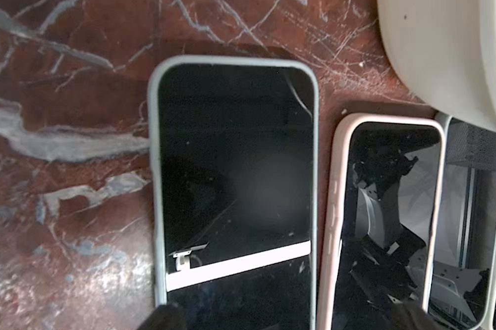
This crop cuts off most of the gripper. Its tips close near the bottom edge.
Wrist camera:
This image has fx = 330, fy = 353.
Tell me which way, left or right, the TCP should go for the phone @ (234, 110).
left
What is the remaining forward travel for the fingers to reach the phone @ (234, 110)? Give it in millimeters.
about 66 mm
